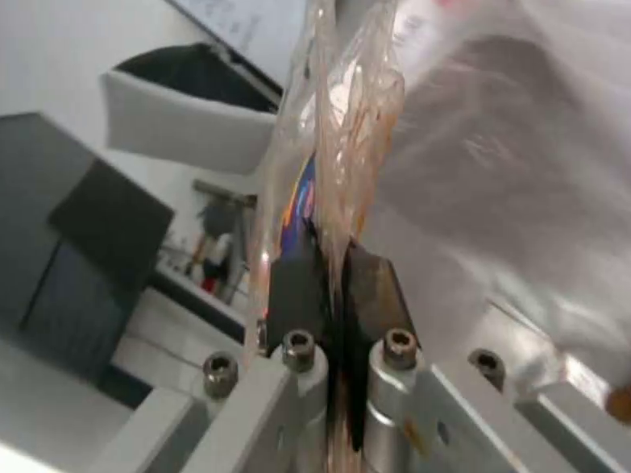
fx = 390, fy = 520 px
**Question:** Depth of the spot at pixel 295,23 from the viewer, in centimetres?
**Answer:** Along the camera's viewing axis, the spot at pixel 295,23 is 248.4 cm out.

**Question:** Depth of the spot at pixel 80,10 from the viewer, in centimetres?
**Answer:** Along the camera's viewing axis, the spot at pixel 80,10 is 235.4 cm out.

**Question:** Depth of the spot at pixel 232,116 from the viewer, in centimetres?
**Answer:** Along the camera's viewing axis, the spot at pixel 232,116 is 148.1 cm out.

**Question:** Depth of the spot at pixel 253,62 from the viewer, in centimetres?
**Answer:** Along the camera's viewing axis, the spot at pixel 253,62 is 250.9 cm out.

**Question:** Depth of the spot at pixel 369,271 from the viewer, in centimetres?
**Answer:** Along the camera's viewing axis, the spot at pixel 369,271 is 12.1 cm out.

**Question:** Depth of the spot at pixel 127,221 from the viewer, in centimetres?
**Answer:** Along the camera's viewing axis, the spot at pixel 127,221 is 121.3 cm out.

